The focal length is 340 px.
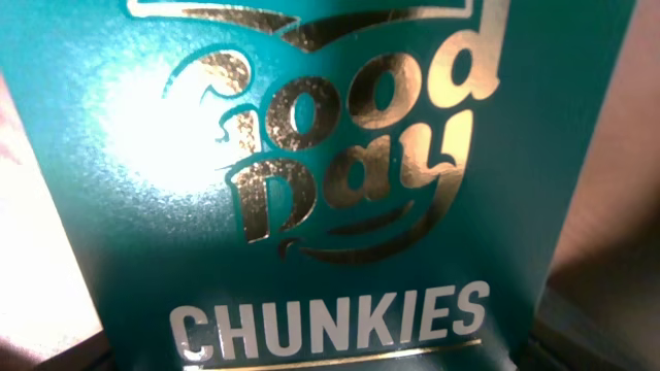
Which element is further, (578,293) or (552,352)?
(578,293)

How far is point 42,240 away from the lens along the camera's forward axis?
0.125 m

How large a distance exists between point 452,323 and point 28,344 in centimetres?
17.3

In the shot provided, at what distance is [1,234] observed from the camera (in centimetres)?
12.2

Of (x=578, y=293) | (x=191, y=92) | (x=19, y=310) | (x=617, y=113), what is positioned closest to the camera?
(x=191, y=92)

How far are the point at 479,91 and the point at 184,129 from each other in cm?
4.0

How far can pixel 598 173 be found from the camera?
16.3 cm

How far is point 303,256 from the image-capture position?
2.06 inches

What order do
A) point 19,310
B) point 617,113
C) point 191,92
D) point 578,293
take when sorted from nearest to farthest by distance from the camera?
point 191,92, point 19,310, point 617,113, point 578,293

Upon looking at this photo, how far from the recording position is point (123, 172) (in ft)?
0.151

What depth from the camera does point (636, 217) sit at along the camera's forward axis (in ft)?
0.584

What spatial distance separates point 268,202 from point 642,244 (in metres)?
0.230

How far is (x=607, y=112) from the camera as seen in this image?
0.152 m

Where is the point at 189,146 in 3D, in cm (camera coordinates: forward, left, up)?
(4.5, 1.9, 0.5)

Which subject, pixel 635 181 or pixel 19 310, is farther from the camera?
pixel 635 181

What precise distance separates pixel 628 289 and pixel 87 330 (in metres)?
0.284

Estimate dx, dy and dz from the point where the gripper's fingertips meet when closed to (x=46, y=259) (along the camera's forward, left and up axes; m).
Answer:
(0.032, 0.109, 0.005)

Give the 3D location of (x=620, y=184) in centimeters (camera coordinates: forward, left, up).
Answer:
(16.8, -14.6, 0.1)

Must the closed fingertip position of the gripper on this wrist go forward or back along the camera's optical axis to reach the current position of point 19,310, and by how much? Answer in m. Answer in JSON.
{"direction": "forward", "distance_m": 0.037}

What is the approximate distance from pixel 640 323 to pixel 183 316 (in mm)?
271

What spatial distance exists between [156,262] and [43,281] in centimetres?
12.0

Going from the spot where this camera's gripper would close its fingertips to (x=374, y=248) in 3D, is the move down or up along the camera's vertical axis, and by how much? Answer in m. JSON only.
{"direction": "up", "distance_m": 0.024}

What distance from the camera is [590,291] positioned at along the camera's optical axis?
19.0cm

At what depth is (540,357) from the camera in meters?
0.064

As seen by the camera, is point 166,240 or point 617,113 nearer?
point 166,240

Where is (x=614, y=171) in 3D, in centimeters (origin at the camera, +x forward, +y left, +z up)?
(16.4, -14.0, 0.7)

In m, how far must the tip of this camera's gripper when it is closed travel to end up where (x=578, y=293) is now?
0.170
